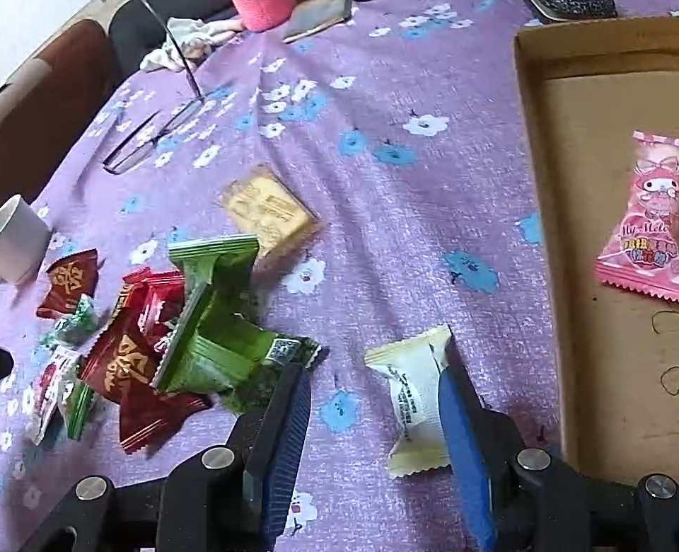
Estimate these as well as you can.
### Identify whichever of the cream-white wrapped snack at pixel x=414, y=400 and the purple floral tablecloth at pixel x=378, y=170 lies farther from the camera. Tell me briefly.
The purple floral tablecloth.

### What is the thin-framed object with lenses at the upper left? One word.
Glasses

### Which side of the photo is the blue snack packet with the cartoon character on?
The packet with the cartoon character is pink, not blue, and it is on the right side.

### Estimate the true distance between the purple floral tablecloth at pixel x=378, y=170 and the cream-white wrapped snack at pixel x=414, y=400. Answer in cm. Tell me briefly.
Estimated: 14.2 cm.

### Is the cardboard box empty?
No, there is a pink wrapped snack in it.

